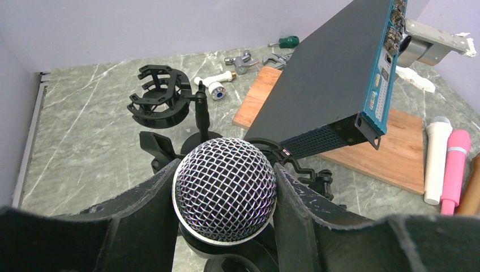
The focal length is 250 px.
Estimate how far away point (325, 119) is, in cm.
30.8
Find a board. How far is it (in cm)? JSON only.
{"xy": [392, 164], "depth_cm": 54.1}
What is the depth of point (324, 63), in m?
0.447
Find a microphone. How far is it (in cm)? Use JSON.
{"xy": [224, 187], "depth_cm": 11.0}
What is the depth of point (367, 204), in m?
0.499
